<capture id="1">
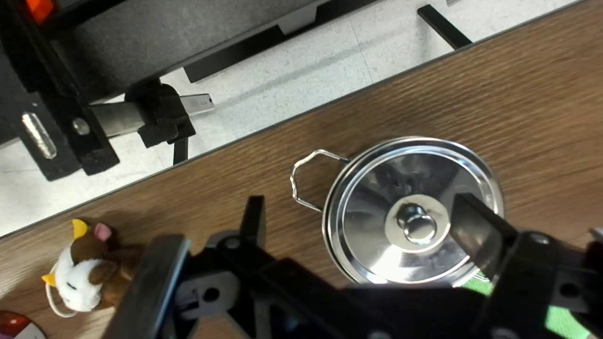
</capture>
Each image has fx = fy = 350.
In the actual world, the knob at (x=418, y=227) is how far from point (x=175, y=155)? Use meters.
It comes to 0.808 metres.

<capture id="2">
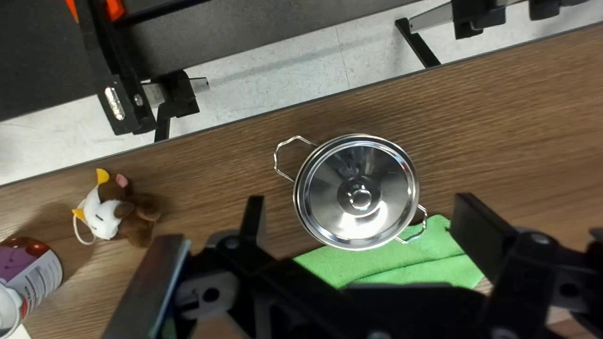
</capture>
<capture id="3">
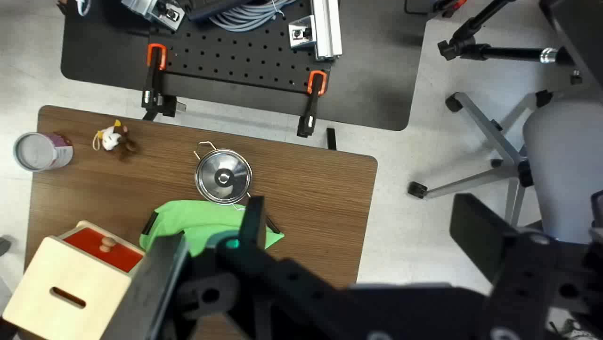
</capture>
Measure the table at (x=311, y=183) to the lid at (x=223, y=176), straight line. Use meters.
~0.165 metres

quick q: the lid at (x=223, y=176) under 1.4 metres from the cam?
yes

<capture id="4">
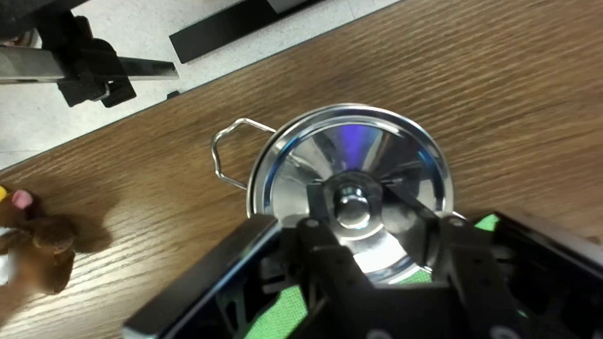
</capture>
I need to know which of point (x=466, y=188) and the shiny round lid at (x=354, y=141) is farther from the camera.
The more distant is point (x=466, y=188).

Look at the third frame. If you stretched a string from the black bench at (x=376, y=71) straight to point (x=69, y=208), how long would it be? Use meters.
Straight line: 0.615 metres.

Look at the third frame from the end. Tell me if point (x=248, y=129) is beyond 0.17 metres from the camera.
yes

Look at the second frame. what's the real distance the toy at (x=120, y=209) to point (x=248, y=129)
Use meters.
roughly 0.121 metres

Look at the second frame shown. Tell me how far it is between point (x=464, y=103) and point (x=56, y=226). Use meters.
Around 0.381 metres.

